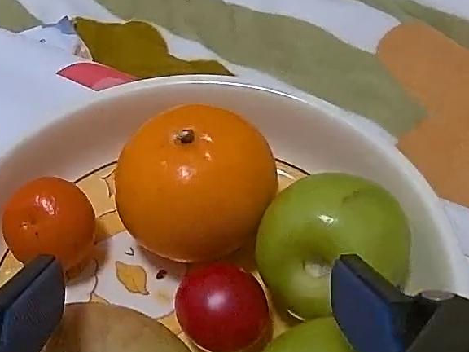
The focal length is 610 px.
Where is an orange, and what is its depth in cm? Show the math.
Position in the image: (194, 174)
Opposite edges: (156, 254), (229, 112)
Span in the image = √((229 − 156)² + (254 − 112)²) = 160 px
Actual span ≈ 5.9 cm
Distance = focal length × actual span ÷ span in the image = 610 × 5.9 ÷ 160 = 22.5 cm
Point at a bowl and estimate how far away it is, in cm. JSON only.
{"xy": [312, 138], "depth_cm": 25.2}
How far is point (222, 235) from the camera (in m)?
0.214
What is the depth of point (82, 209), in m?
0.229
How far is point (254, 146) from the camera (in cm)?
22.0
